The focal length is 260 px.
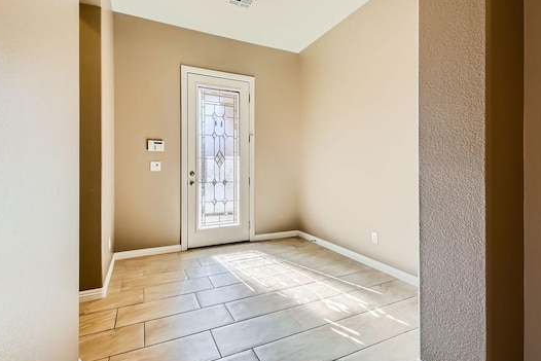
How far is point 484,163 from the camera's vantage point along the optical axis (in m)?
1.12

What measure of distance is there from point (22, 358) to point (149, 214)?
262cm

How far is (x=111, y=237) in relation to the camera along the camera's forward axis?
2859mm

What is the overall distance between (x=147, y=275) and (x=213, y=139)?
184 centimetres

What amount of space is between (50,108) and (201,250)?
109 inches

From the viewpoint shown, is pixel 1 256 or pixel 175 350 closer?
pixel 1 256

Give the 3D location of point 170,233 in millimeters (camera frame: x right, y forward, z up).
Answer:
(-1311, 3375, -689)

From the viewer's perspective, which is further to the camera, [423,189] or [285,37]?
[285,37]

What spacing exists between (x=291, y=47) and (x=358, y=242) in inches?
118

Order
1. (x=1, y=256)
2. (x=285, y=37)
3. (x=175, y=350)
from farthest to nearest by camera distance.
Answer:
(x=285, y=37) > (x=175, y=350) > (x=1, y=256)

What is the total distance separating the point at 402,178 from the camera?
250cm

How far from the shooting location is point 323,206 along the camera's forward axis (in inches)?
144

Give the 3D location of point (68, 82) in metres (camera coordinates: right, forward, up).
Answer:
(-0.95, 1.17, 0.46)

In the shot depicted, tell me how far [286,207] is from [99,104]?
112 inches

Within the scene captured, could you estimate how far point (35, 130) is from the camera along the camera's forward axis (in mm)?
853

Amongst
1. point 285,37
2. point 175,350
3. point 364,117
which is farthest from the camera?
point 285,37

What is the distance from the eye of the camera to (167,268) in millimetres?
2834

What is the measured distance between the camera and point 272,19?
310 centimetres

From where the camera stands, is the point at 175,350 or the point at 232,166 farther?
the point at 232,166

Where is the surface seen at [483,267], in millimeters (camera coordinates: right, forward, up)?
(916, 1143, -372)

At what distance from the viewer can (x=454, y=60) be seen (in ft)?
3.96

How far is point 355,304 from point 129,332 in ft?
5.48

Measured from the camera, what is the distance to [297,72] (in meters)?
4.12
